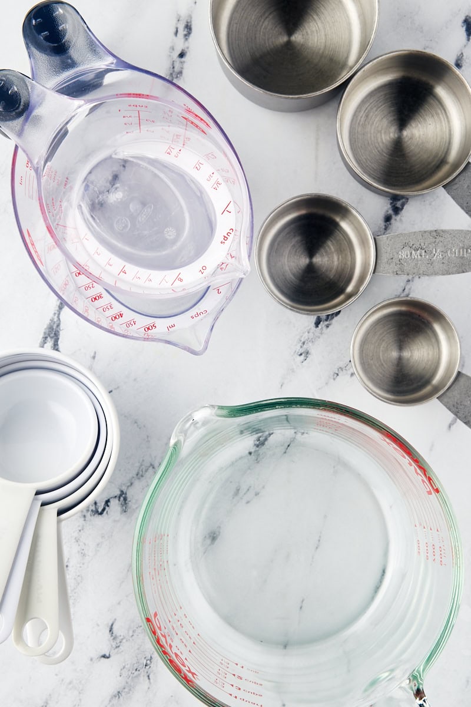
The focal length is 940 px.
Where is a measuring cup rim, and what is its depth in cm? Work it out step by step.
Pixel: (398, 307)
Edge pixels: (374, 305), (441, 395)
Span in pixels = √((441 - 374)² + (395 - 305)²) = 112 px
Real span ≈ 6.4 cm
Depth = focal length × real span / span in pixels = 940 × 6.4 / 112 = 53.7 cm
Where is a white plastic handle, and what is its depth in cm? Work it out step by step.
Pixel: (39, 587)
Edge pixels: (34, 655), (48, 508)
Span in pixels = √((48 - 34)² + (655 - 508)²) = 148 px
Real span ≈ 7.5 cm
Depth = focal length × real span / span in pixels = 940 × 7.5 / 148 = 47.6 cm
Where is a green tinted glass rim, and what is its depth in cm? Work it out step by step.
Pixel: (304, 406)
Edge pixels: (152, 485), (463, 555)
Span in pixels = √((463 - 152)² + (555 - 485)²) = 319 px
Real span ≈ 16.3 cm
Depth = focal length × real span / span in pixels = 940 × 16.3 / 319 = 48.0 cm
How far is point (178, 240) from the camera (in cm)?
54.3
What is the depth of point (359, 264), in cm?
55.2
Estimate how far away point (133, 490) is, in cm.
55.5
